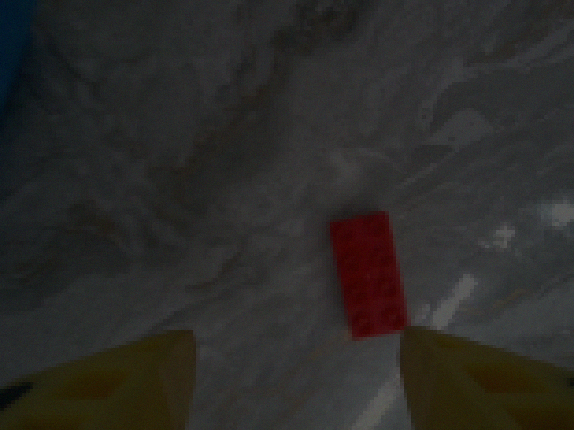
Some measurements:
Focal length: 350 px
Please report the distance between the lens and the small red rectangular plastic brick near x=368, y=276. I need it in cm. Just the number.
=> 18.2
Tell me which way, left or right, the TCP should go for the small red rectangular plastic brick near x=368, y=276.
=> right
